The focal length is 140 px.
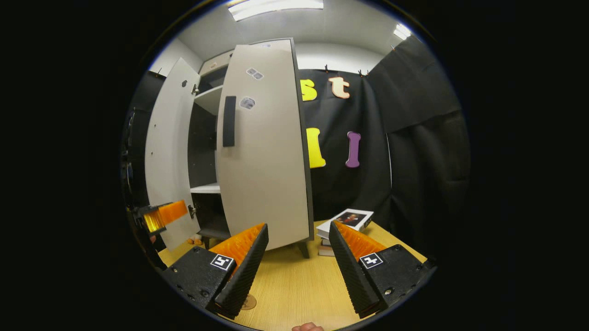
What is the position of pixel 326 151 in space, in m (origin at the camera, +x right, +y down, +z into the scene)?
(0.203, -0.182, 0.884)

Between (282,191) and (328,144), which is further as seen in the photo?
(328,144)

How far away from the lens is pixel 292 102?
358 millimetres

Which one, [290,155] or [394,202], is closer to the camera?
[290,155]

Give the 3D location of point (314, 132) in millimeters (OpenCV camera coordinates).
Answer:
(130, -326, 857)

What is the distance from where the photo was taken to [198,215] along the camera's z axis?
0.54 metres

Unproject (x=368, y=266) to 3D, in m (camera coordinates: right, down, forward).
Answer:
(0.046, 0.064, 0.057)

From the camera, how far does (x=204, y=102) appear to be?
1.600 feet

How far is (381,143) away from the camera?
0.91 m

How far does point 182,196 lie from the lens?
0.45 meters

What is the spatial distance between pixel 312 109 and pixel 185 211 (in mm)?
1001

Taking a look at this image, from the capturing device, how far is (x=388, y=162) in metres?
0.93

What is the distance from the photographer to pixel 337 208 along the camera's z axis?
0.94 meters

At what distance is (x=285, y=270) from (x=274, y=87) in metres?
0.65

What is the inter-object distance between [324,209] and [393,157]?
73.1 centimetres

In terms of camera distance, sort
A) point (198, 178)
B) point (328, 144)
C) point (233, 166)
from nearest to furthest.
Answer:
point (233, 166), point (198, 178), point (328, 144)

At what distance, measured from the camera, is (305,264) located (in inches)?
14.75

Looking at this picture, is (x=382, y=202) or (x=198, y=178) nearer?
(x=198, y=178)

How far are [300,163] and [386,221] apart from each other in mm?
1146

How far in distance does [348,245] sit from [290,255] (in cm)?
44.1

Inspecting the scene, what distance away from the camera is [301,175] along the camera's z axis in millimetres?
375

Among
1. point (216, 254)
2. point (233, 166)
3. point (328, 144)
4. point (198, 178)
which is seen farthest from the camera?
point (328, 144)

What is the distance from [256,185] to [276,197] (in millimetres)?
59
